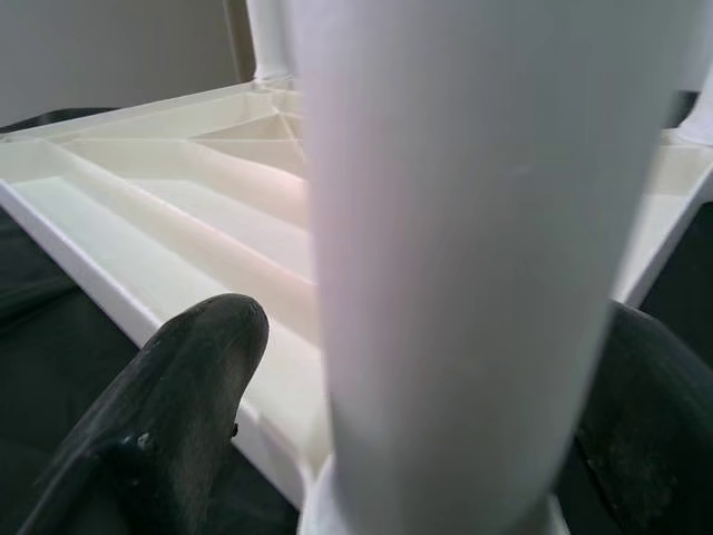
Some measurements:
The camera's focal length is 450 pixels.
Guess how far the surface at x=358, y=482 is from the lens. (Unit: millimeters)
72mm
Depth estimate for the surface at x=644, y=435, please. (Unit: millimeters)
65mm
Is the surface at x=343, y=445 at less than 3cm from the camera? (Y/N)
N
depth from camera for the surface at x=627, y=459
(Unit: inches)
2.6in
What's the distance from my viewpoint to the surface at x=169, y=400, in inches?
2.4in
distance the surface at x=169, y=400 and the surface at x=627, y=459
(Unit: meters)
0.066m
